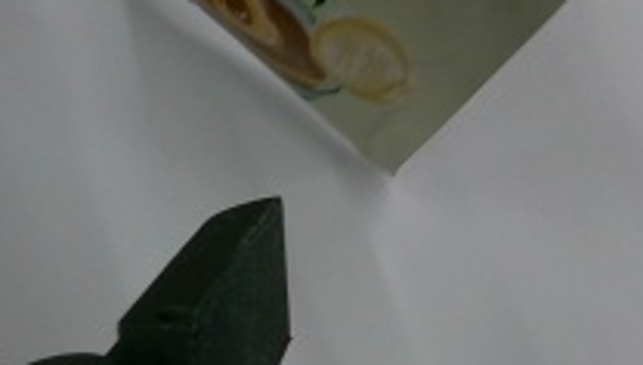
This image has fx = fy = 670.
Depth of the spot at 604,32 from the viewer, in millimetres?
Roughly 280 millimetres
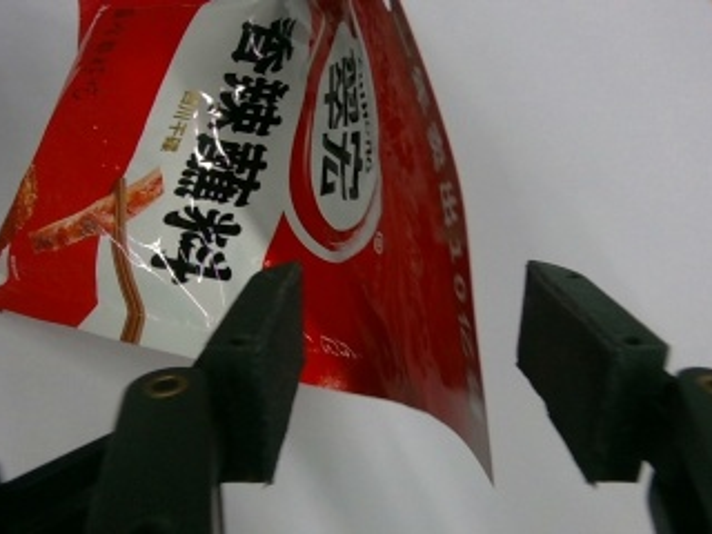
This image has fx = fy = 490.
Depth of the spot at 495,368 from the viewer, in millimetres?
Roughly 200 millimetres
